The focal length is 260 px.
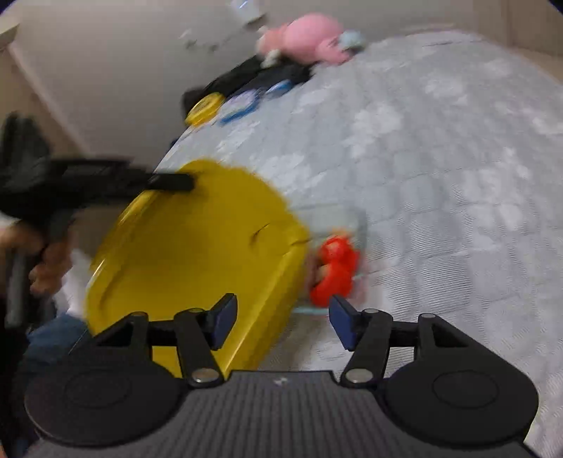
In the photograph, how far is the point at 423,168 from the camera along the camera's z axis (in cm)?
35.4

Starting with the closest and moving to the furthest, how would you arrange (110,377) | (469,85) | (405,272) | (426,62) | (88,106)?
(110,377)
(405,272)
(469,85)
(426,62)
(88,106)

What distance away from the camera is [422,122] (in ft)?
1.387

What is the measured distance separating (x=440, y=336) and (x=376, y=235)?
258 millimetres

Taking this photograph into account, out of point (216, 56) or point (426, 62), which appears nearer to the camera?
point (426, 62)

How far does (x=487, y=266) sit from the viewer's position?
227 mm

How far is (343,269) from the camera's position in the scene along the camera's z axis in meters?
0.266

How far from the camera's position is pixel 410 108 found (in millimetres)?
464

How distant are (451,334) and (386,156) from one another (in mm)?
396

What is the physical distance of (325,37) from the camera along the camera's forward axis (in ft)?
2.602

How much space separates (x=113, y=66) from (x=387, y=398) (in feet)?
6.801

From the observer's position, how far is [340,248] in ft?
0.922

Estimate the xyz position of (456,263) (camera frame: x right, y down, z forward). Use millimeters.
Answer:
(200, 28, 250)

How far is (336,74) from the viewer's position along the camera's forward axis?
2.449ft

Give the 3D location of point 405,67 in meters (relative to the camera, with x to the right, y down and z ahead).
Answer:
(0.378, -0.518, 0.603)

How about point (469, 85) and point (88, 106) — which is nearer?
point (469, 85)

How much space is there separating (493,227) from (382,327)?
0.284 meters
